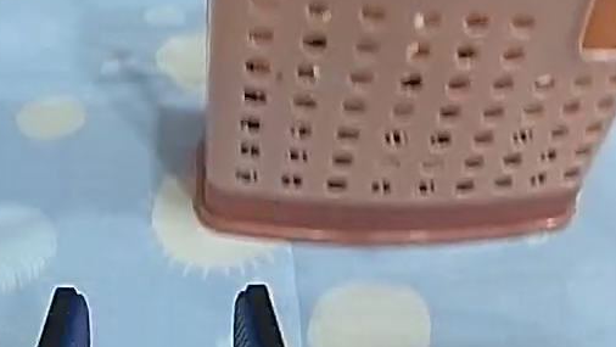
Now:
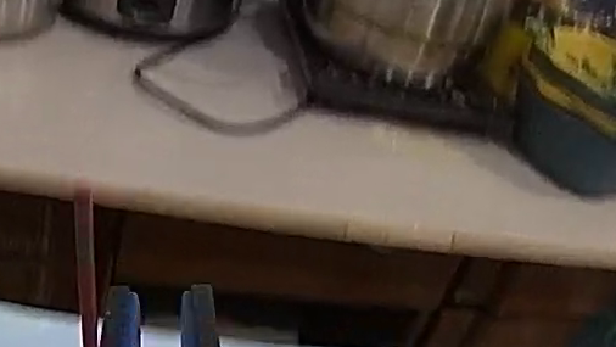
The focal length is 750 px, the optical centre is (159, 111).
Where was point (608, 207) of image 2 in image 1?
out of view
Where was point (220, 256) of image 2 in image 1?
out of view
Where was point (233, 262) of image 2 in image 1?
out of view
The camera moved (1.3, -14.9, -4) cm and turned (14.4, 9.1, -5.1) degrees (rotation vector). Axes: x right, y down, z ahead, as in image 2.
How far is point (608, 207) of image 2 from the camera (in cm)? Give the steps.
Match in image 1: out of view, so can't triangulate
Estimated depth ≈ 80.8 cm
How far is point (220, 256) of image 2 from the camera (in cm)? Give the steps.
Match in image 1: out of view, so can't triangulate
Estimated depth ≈ 82.4 cm
